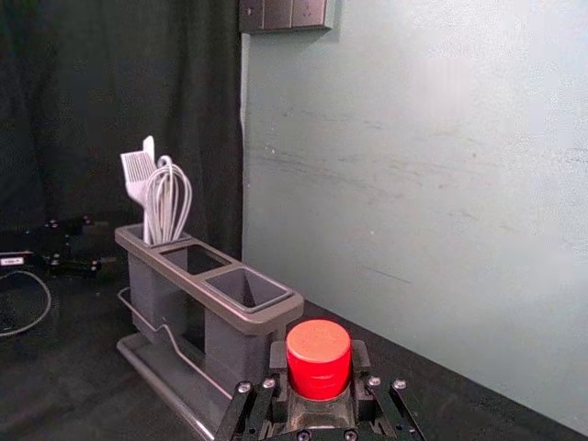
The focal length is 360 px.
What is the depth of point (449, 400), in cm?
42.1
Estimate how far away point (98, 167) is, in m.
0.87
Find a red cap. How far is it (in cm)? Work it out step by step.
Position in the image: (317, 356)
Edge pixels: (287, 359), (351, 359)
Span in the image = 351 − 287 = 64 px
True span ≈ 2.4 cm
Depth = focal length × true span ÷ span in the image = 360 × 2.4 ÷ 64 = 13.5 cm
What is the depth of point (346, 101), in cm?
81.0
